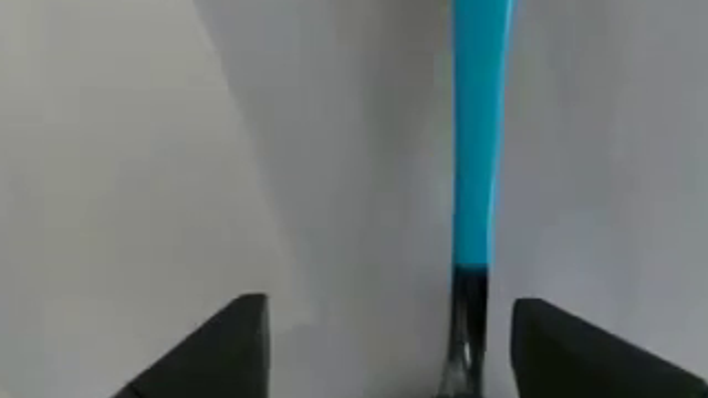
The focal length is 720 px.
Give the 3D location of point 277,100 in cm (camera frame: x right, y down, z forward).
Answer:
(-1.1, -1.4, 10.2)

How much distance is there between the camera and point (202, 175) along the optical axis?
0.107 m

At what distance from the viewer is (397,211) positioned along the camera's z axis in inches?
4.28

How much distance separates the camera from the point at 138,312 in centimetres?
11.7

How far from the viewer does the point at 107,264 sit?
113 millimetres

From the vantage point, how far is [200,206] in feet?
0.358

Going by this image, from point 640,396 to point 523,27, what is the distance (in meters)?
0.051

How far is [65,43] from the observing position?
3.94 inches

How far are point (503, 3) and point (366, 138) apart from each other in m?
0.027

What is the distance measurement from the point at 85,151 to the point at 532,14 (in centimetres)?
6.7

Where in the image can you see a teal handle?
(483, 3)

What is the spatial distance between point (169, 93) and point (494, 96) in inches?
1.81

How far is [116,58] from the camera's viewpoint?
101 mm

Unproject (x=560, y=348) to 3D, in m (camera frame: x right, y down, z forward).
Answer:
(0.025, 0.018, 0.087)

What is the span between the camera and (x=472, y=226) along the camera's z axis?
105 millimetres
